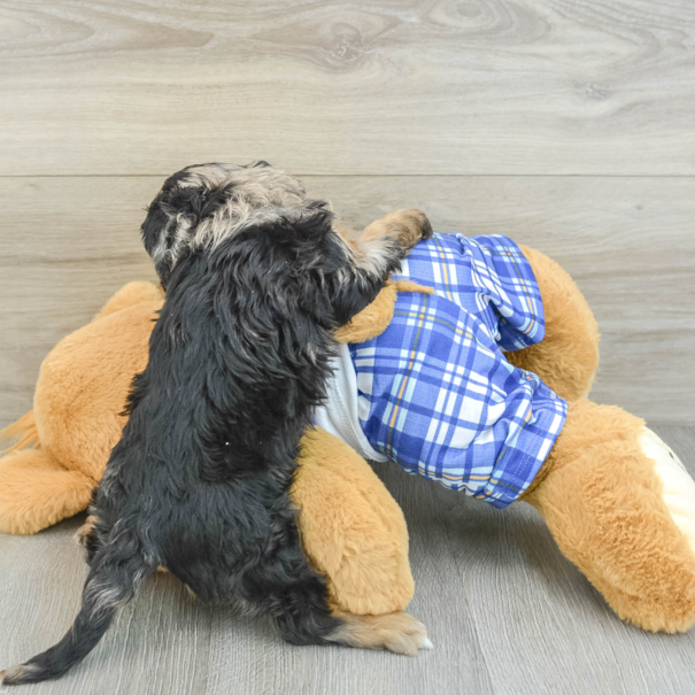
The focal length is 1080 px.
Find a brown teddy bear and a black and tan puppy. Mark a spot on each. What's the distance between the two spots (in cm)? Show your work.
Brown teddy bear: pixel (339, 487), depth ≈ 64.0 cm
Black and tan puppy: pixel (228, 410), depth ≈ 60.6 cm
Difference in the image plane ≈ 8.1 cm
Depth difference = 64.0 − 60.6 = 3.4 cm
Straight-line distance = √(difference in the image plane² + depth difference²) = √(8.1² + 3.4²) = 8.8 cm
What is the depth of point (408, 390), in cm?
64.3
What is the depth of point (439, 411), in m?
0.638
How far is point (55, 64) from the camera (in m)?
0.784
